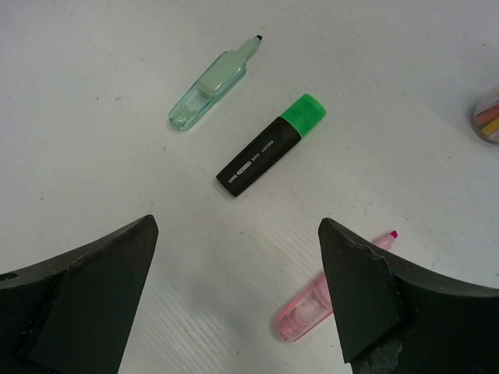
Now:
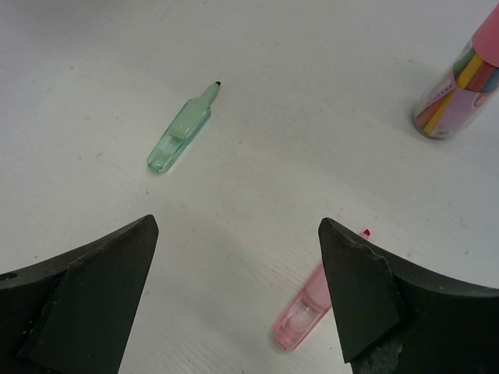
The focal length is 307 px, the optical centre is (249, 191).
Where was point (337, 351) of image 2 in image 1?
[338, 350]
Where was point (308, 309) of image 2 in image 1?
[316, 303]
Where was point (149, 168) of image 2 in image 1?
[170, 123]
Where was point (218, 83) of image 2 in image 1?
[259, 38]
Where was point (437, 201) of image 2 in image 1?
[478, 213]
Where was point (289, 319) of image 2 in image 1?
[294, 310]
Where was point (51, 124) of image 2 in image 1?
[69, 55]
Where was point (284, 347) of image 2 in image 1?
[285, 338]
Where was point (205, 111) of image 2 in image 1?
[240, 68]
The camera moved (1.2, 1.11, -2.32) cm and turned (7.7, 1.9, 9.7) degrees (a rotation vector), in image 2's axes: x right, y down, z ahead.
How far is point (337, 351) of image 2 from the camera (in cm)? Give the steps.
Match in image 1: (338, 350)
Lens distortion: small
With the camera's turn undone = (338, 350) rotated by (-7.7, -1.9, -9.7) degrees = (365, 386)
Parallax in y = 386 - 351 = 35 px
Pixels from centre = 386 - 191 = 195 px
Depth = (focal length × move down - pixels from centre × move ahead) / parallax = (307 × 1.11 - 195 × (-2.32)) / 35 = (340.77 - (-452.4)) / 35 = 793.17 / 35 = 22.7 cm
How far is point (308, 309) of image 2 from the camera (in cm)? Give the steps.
Match in image 1: (316, 303)
Lens distortion: small
With the camera's turn undone = (316, 303) rotated by (-7.7, -1.9, -9.7) degrees = (331, 338)
Parallax in y = 338 - 309 = 29 px
Pixels from centre = 338 - 191 = 147 px
Depth = (focal length × move down - pixels from centre × move ahead) / parallax = (307 × 1.11 - 147 × (-2.32)) / 29 = (340.77 - (-341.04)) / 29 = 681.81 / 29 = 23.5 cm
